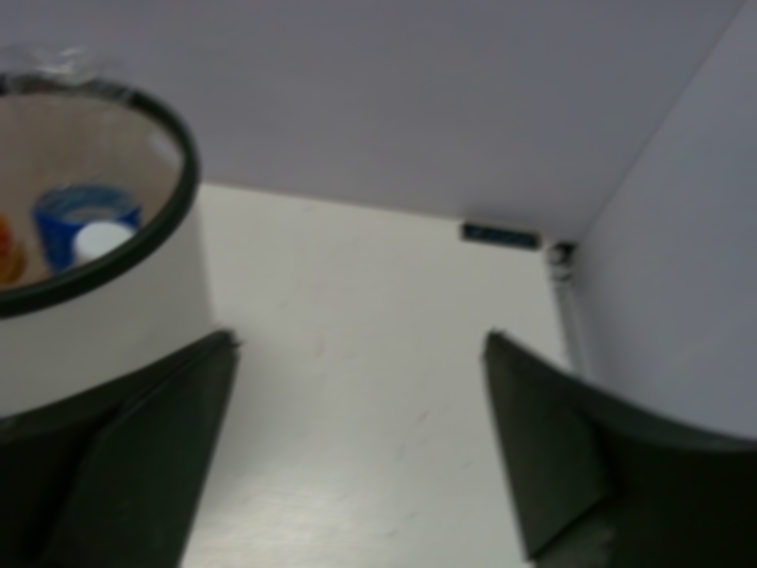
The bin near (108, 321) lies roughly 18.6 cm from the fingertips.
